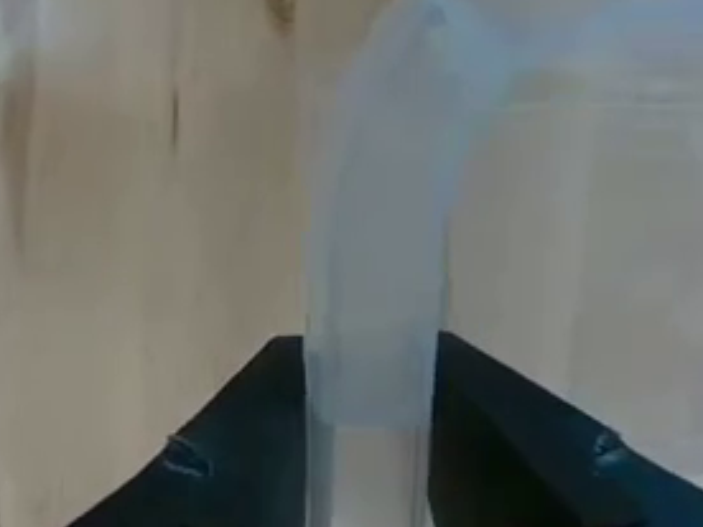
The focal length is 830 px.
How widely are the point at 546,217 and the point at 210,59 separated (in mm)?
109

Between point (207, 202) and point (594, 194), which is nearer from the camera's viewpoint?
point (207, 202)

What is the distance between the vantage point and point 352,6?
21.9 cm

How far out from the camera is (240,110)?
8.65 inches

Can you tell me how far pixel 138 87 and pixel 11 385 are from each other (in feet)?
0.296

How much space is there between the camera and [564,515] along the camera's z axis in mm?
71

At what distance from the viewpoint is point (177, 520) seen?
63mm

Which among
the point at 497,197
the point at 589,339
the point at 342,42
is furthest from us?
the point at 589,339

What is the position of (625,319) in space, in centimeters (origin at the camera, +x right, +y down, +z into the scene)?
(8.5, 1.7, 26.6)

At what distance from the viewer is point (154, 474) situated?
2.73 inches

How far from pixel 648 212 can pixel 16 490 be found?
20.5 cm

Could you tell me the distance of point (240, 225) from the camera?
229 mm

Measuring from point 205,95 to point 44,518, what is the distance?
0.433ft

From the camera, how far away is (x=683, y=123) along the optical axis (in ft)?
0.826

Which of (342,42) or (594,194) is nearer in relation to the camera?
(342,42)

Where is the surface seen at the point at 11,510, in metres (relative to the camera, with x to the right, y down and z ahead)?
(-0.099, 0.072, 0.237)

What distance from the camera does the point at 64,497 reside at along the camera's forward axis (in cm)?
24.0

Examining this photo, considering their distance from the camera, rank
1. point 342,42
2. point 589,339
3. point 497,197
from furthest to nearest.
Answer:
point 589,339 > point 497,197 > point 342,42

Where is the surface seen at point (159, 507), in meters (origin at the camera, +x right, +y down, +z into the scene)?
(-0.015, 0.019, 0.064)

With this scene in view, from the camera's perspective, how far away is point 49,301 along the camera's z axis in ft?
0.730

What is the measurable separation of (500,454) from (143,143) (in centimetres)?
15.7

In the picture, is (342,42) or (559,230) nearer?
(342,42)

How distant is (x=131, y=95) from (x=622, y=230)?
0.150 metres
